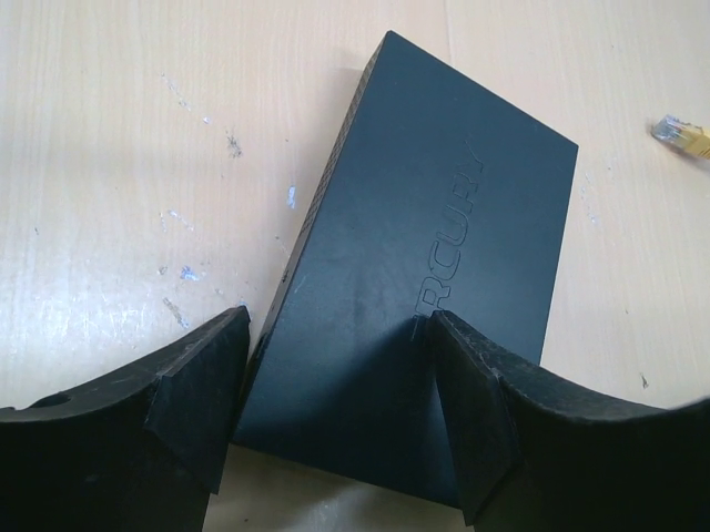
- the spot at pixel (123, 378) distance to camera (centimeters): 8.8
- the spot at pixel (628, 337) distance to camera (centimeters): 21.2
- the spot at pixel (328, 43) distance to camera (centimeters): 18.4
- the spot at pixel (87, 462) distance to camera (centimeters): 6.1
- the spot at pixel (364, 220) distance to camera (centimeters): 14.5
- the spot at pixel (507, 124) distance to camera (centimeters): 17.4
